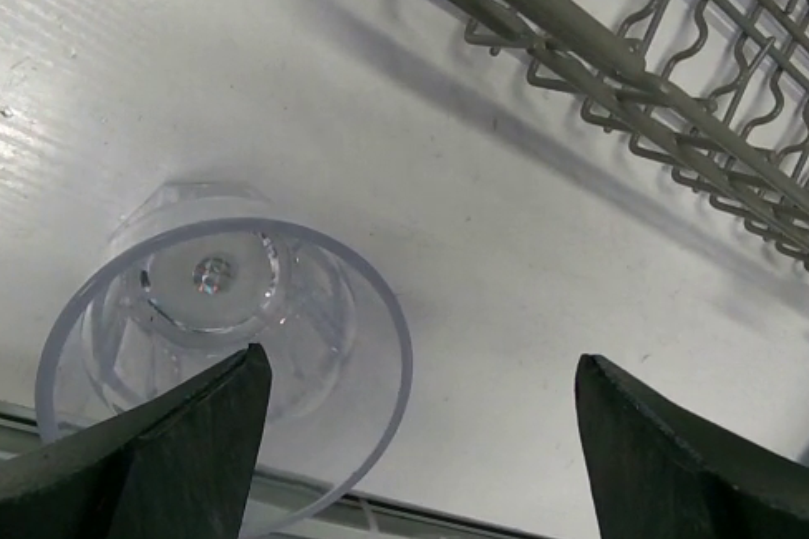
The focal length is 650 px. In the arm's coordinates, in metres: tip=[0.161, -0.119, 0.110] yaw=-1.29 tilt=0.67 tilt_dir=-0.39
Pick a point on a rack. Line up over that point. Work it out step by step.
Rack: pixel (756, 72)
Going straight down, the gripper lands at: (308, 243)
Offset right in the image ≈ 0.204 m
Offset up in the image ≈ 0.057 m
Image right, in the arm's axes = (cos(yaw), sin(yaw)) = (cos(-1.29), sin(-1.29)) = (0.277, -0.961)
Image up, in the arm's axes = (-sin(yaw), cos(yaw)) = (0.961, 0.277)
Move = offset right × image right + offset up × image up = 0.204 × (0.277, -0.961) + 0.057 × (0.961, 0.277) = (0.111, -0.180) m
Goal = tip + move = (0.161, -0.119) + (0.111, -0.180) = (0.272, -0.299) m
Distance to move = √(0.111² + (-0.180)²) = 0.211 m
Lined up before moving (within 0.02 m)? 0.211 ≥ 0.02, so no
